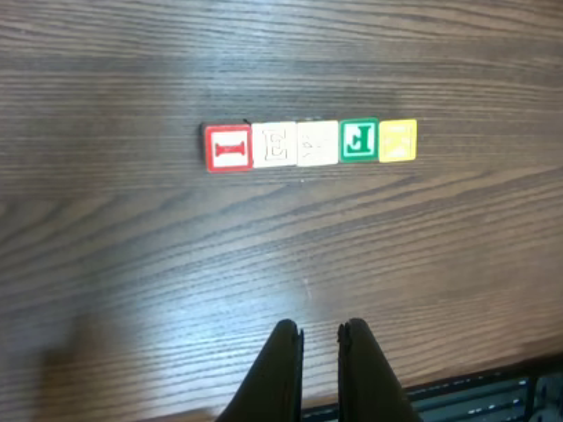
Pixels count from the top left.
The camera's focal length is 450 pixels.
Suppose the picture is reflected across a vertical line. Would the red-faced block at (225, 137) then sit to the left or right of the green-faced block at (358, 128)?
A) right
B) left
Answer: A
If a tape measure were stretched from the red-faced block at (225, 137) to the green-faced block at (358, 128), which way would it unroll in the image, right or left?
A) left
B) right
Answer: B
